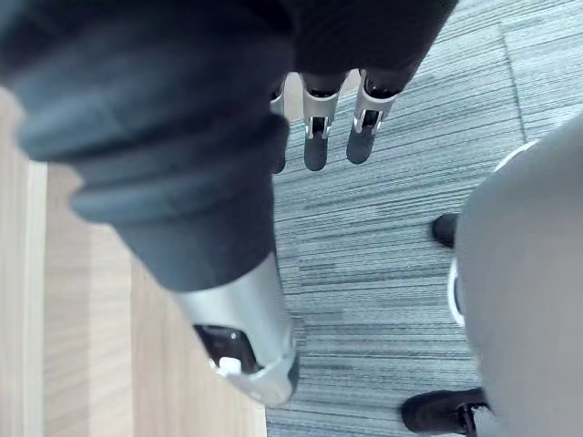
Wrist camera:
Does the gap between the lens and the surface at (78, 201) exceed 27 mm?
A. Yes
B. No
A
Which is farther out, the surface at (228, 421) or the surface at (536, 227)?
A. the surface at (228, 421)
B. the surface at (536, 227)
A
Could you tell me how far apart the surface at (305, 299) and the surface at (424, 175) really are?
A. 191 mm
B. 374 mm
B
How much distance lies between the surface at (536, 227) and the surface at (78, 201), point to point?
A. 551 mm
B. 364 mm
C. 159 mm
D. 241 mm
C
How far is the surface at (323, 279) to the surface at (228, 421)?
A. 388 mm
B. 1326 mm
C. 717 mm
A
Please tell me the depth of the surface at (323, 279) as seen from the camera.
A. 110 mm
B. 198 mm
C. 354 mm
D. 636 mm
D
